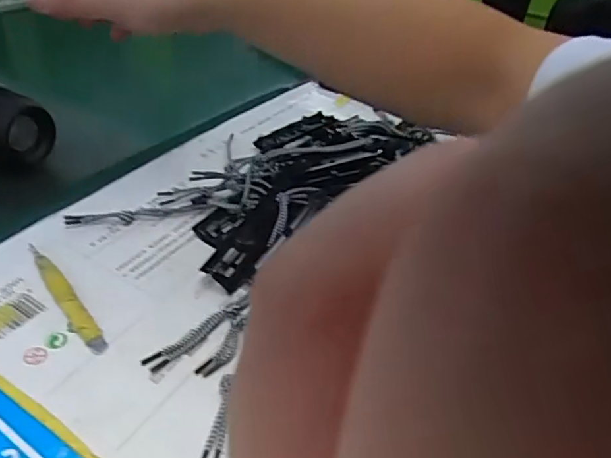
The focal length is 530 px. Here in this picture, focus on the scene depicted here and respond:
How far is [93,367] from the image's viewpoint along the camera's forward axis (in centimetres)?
31.5

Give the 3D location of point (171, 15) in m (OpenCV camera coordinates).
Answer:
(-0.088, -0.140, 0.341)

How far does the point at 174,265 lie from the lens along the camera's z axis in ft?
1.304

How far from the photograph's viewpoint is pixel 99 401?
29.8 centimetres

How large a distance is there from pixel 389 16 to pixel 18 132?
337mm

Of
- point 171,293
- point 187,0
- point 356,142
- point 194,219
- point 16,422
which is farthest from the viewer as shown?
point 356,142

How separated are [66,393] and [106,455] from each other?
0.046 meters

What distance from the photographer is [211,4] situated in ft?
1.122

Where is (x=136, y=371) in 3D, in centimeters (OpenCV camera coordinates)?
(-10.3, 8.7, 31.6)

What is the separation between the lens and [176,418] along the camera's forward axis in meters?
0.298

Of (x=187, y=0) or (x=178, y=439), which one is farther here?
(x=187, y=0)

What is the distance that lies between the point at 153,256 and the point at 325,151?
18.1cm

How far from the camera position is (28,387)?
0.299 m

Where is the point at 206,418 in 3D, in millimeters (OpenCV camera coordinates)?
(-57, 109, 301)

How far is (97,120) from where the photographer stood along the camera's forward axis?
695 millimetres

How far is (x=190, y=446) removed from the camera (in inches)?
11.28

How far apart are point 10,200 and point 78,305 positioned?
0.497 feet

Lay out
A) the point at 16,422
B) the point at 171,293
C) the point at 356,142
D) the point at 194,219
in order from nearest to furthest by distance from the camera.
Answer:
the point at 16,422
the point at 171,293
the point at 194,219
the point at 356,142

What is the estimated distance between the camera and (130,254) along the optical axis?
396mm

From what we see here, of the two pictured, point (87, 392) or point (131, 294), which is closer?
point (87, 392)

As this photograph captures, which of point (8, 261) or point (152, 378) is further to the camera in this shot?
point (8, 261)

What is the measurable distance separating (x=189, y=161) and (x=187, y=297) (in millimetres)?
179

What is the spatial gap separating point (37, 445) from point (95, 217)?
0.620 ft
